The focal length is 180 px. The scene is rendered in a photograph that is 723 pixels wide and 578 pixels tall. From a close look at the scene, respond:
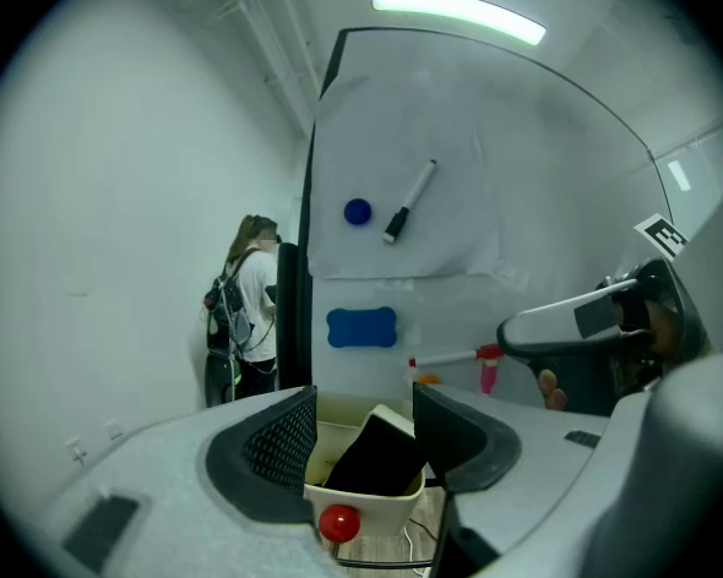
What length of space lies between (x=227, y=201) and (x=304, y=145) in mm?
1708

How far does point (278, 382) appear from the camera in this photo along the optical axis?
0.617 ft

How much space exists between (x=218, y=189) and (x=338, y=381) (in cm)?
175.5

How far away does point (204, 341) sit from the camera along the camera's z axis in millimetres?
1107

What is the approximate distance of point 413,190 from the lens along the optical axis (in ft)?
0.60

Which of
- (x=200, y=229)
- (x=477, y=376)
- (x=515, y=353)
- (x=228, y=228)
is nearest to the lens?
(x=515, y=353)

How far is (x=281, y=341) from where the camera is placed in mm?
190

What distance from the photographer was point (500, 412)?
4.8 centimetres

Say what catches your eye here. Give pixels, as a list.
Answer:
- eraser (375, 458)
- cream whiteboard box (387, 500)

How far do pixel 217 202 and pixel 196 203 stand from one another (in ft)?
0.64

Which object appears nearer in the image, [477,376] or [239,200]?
[477,376]

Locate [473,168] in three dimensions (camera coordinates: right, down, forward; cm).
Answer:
(13.5, -14.6, 18.2)

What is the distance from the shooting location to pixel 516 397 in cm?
17.1

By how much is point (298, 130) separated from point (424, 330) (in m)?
3.10

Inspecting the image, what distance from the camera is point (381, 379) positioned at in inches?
7.49

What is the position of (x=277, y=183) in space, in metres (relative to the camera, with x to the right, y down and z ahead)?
(-0.962, -1.230, 1.869)

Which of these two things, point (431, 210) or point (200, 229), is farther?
point (200, 229)

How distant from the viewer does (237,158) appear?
4.223 feet
